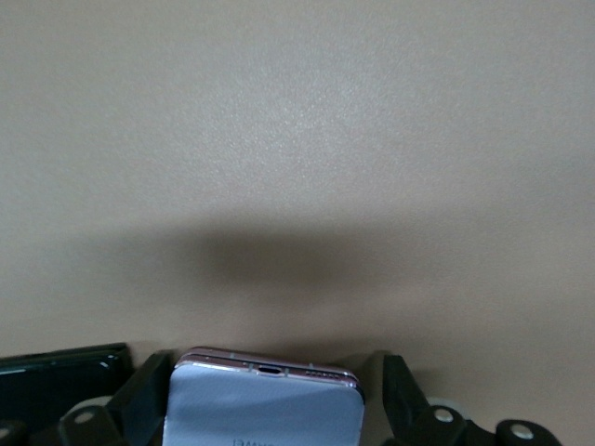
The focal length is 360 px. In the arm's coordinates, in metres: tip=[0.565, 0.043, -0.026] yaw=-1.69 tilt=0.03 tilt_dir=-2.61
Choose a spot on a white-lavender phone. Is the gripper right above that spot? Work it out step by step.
White-lavender phone: at (263, 407)
Going straight down, the gripper lands at: (277, 363)
Error right in the picture: about -0.004 m
Error up in the picture: about -0.001 m
Picture right, in the arm's axes = (cos(yaw), sin(yaw)) = (cos(-1.69), sin(-1.69)) = (-0.119, -0.993)
Picture up, in the arm's axes = (-sin(yaw), cos(yaw)) = (0.993, -0.119)
Move = error right * picture right + error up * picture up = -0.004 * (-0.119, -0.993) + (-0.001) * (0.993, -0.119) = (-0.001, 0.004) m
Target = tip + move = (0.565, 0.043) + (-0.001, 0.004) = (0.564, 0.047) m
Distance to move = sqrt((-0.001)^2 + 0.004^2) = 0.004 m
Lined up (within 0.02 m)? 0.004 < 0.02, so yes
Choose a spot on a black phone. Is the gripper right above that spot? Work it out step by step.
Black phone: at (58, 386)
Going straight down, the gripper lands at: (277, 363)
Error right in the picture: about -0.083 m
Error up in the picture: about 0.005 m (measured in the arm's xy plane; from this camera angle, the point appears below the landing spot)
Picture right, in the arm's axes = (cos(yaw), sin(yaw)) = (cos(-1.69), sin(-1.69)) = (-0.119, -0.993)
Picture up, in the arm's axes = (-sin(yaw), cos(yaw)) = (0.993, -0.119)
Move = error right * picture right + error up * picture up = -0.083 * (-0.119, -0.993) + 0.005 * (0.993, -0.119) = (0.015, 0.082) m
Target = tip + move = (0.565, 0.043) + (0.015, 0.082) = (0.580, 0.125) m
Distance to move = sqrt(0.015^2 + 0.082^2) = 0.083 m
Lined up (within 0.02 m)? 0.083 >= 0.02, so no
